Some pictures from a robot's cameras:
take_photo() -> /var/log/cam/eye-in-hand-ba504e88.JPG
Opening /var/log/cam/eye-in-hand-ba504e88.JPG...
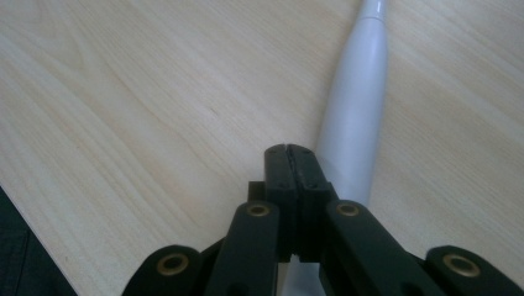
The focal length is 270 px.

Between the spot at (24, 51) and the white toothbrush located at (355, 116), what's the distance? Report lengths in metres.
0.182
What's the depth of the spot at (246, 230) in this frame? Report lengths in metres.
0.063
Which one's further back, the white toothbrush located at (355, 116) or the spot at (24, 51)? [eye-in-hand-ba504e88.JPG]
spot at (24, 51)
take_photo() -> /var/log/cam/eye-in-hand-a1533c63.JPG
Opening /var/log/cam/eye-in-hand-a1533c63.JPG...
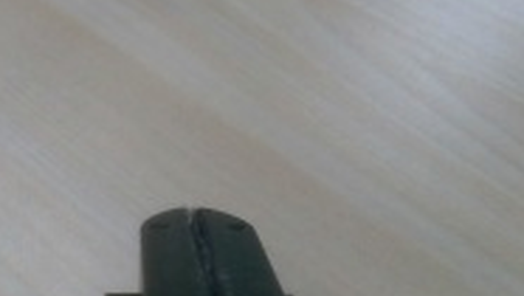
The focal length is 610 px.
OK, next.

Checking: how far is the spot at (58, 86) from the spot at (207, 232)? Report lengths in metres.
0.104
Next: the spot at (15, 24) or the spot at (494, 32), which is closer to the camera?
spot at (15, 24)
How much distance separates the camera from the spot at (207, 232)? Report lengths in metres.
0.097
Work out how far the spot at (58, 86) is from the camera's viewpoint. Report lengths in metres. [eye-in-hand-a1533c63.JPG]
0.180
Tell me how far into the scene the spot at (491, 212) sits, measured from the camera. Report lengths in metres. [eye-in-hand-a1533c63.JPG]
0.187
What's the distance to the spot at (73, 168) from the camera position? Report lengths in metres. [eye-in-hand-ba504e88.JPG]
0.126
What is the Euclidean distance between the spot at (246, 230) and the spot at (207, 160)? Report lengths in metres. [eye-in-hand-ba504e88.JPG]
0.071
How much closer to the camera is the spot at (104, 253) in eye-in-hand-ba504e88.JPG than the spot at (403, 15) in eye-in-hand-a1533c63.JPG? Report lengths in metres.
0.117
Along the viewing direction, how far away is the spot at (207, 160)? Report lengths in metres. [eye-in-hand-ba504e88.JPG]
0.129
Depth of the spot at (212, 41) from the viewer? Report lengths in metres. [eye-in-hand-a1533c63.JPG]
0.204
